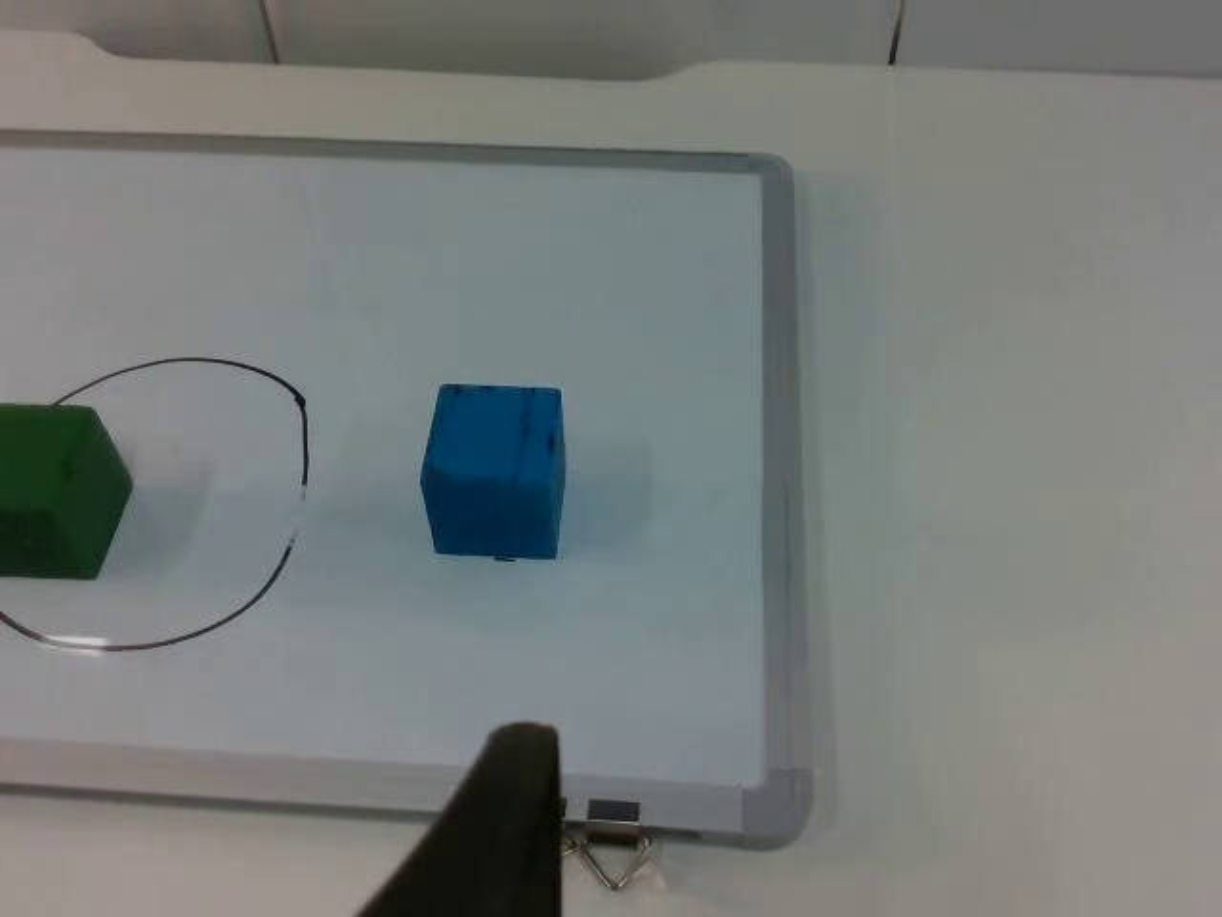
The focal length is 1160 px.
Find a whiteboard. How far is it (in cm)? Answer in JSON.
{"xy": [772, 478], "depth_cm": 50.2}
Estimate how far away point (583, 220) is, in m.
0.62
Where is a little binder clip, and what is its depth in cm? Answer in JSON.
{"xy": [615, 854], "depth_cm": 40.1}
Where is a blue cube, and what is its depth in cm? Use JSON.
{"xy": [495, 470], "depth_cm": 43.6}
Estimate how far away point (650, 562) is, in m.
0.47
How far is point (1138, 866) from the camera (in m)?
0.40
